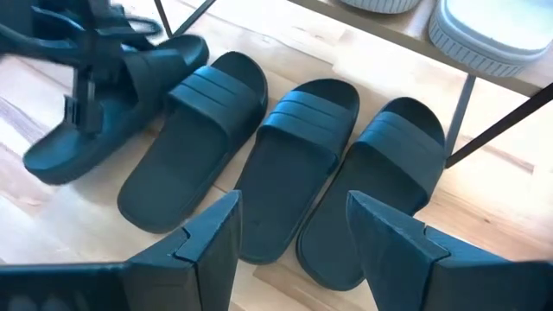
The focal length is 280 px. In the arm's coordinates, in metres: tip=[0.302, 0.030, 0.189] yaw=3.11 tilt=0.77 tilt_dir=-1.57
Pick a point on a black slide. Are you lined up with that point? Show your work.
Black slide: at (218, 98)
Going straight down, the gripper lands at: (290, 249)
Error right in the image ≈ -0.076 m
Error up in the image ≈ 0.147 m
Image right, in the arm's axes = (cos(yaw), sin(yaw)) = (cos(3.11), sin(3.11)) = (-1.000, 0.032)
Image up, in the arm's axes = (-sin(yaw), cos(yaw)) = (-0.032, -1.000)
Move = error right * image right + error up * image up = -0.076 * (-1.000, 0.032) + 0.147 * (-0.032, -1.000) = (0.071, -0.149) m
Target = tip + move = (0.302, 0.030) + (0.071, -0.149) = (0.373, -0.119) m
Length of the move = sqrt(0.071^2 + (-0.149)^2) = 0.165 m
Lined up (within 0.02 m)? 0.165 >= 0.02, so no
